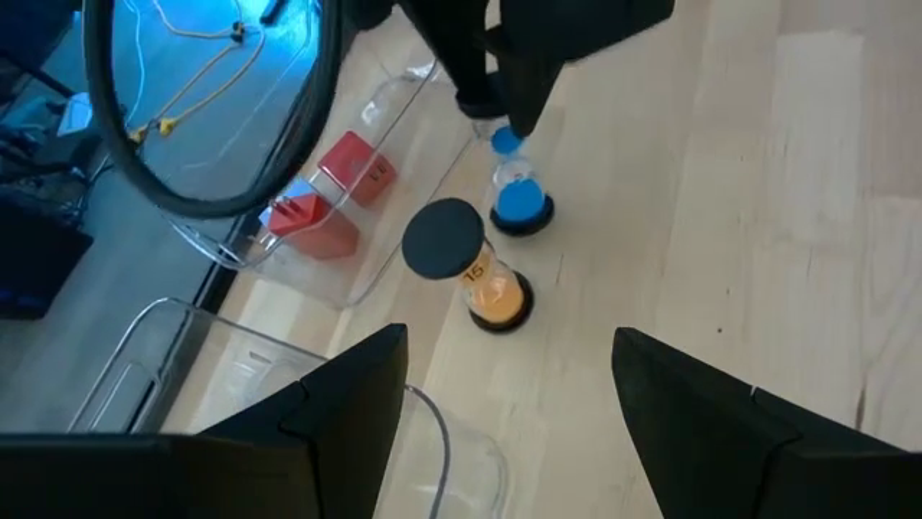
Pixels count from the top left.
Taking the blue hourglass at pixel [515, 195] as the reference point, is the red block at pixel [360, 166] to the right or to the left in the picture?
[a] left
[b] right
[a] left

Does the red block at pixel [360, 166] lie closer to the camera than the orange hourglass at pixel [476, 267], or farther from it?
[a] farther
[b] closer
[a] farther

Does a forward translation of 9.6 centimeters leave the gripper's fingertips short of the point level with the blue hourglass at pixel [515, 195]?
[a] No
[b] Yes
[b] Yes

Is the orange hourglass at pixel [476, 267] sitting more than 2 centimeters off the gripper's centerline?
[a] No
[b] Yes
[b] Yes

